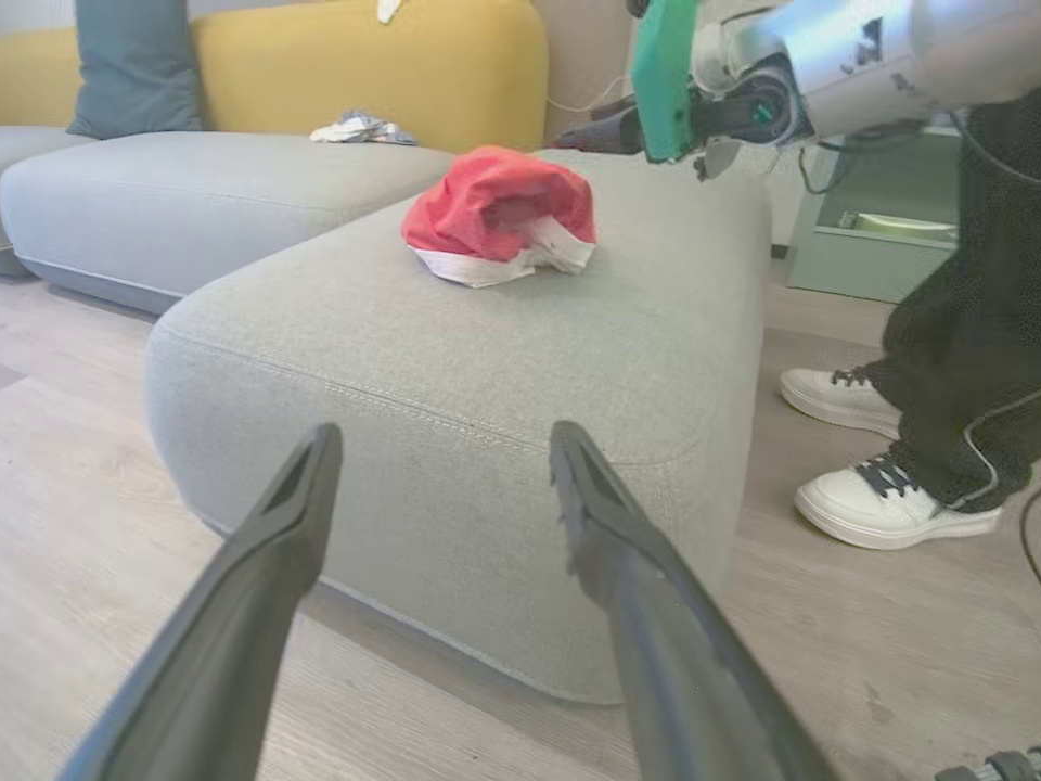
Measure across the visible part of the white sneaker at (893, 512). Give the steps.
True size ≈ 10.4 cm
Opposite edges: (876, 549), (910, 480)
Apparent size = sqrt((910 - 876)^2 + (549 - 480)^2) = 77 px
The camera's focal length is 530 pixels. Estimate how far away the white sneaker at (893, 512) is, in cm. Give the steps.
Distance from the camera = focal length * true size / apparent size = 530 * 10.4 / 77 = 71.6 cm
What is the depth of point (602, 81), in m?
1.447
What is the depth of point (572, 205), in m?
0.473
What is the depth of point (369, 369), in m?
0.414
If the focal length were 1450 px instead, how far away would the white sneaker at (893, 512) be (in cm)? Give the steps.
Distance from the camera = focal length * true size / apparent size = 1450 * 10.4 / 77 = 195.8 cm
